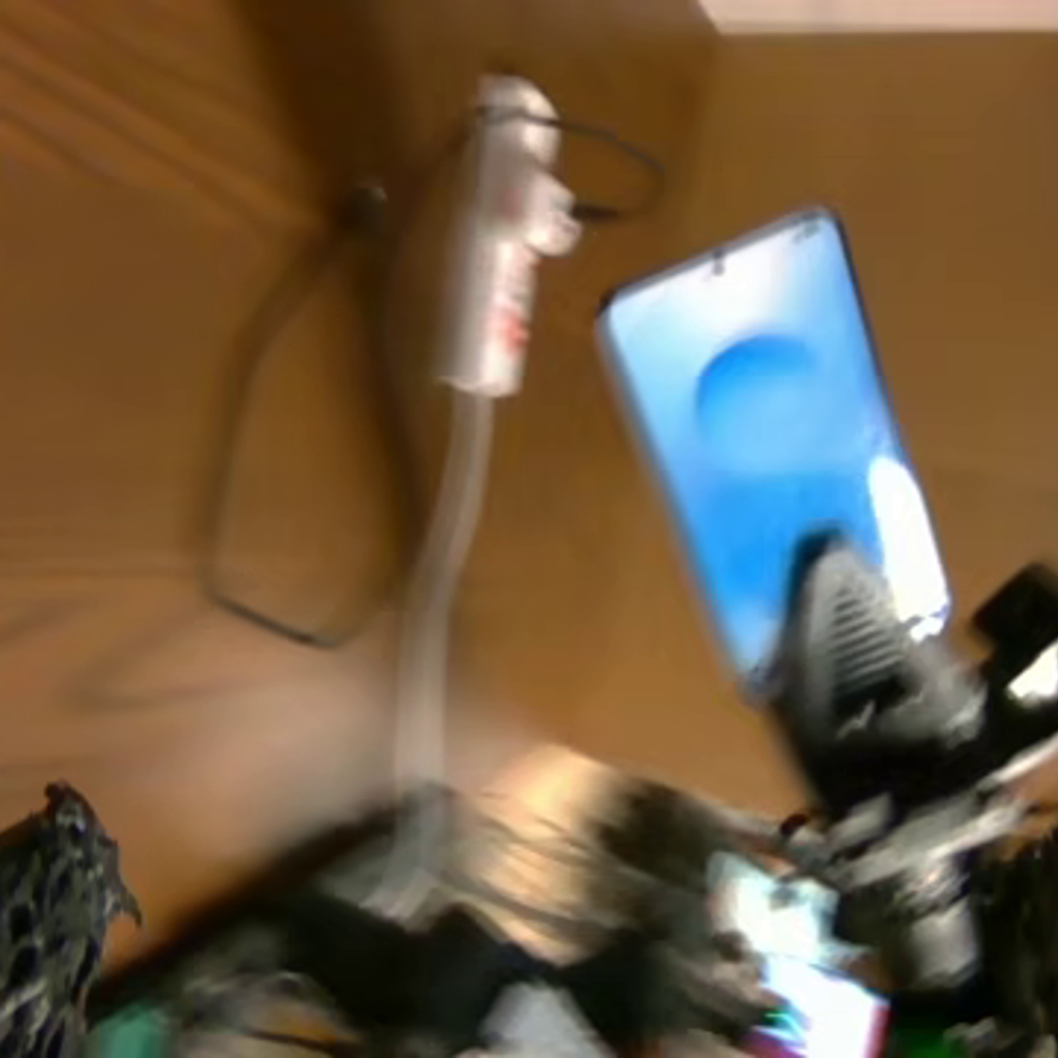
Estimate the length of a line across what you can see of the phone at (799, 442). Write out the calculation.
Actual span: about 7.8 cm
Endpoints: (664, 484), (891, 415)
Span in the image = sqrt((891 - 664)^2 + (484 - 415)^2) = 237 px
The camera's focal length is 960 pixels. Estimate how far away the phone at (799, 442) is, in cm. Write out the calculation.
Depth = focal length * actual span / span in the image = 960 * 7.8 / 237 = 31.6 cm
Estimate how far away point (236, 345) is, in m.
0.48
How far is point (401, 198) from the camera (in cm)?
57.7
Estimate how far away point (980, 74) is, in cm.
88.5
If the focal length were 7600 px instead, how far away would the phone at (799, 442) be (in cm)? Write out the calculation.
Depth = focal length * actual span / span in the image = 7600 * 7.8 / 237 = 250.1 cm
